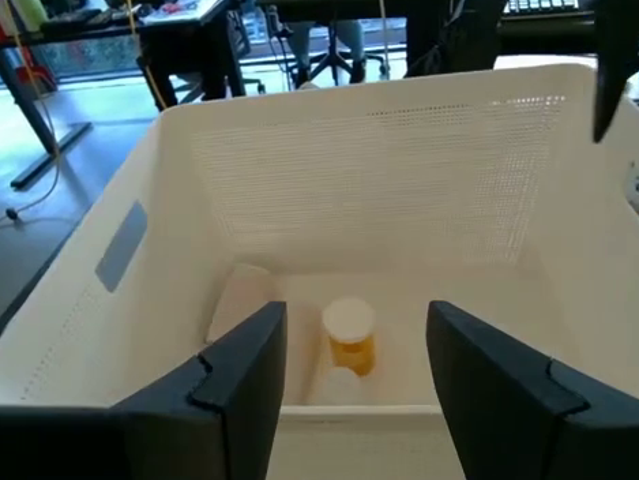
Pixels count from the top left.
Depth to pixel (x=49, y=86), please. I need it in millimetres. Leave out the unit.
3331

Estimate the distance between the camera and pixel (x=3, y=146). I need it in millimetres. Leave out the unit.
2835

Does pixel (x=519, y=227) or pixel (x=210, y=77) sit farther from the camera?
pixel (x=210, y=77)

Straight-line distance, pixel (x=491, y=49) to pixel (x=3, y=146) (millimetres)? Leave out the unit.
3248

Give me the depth of pixel (x=390, y=96). I need it in millimetres. Leave out the unit.
341

pixel (x=515, y=408) vs pixel (x=491, y=49), which is further away
pixel (x=491, y=49)

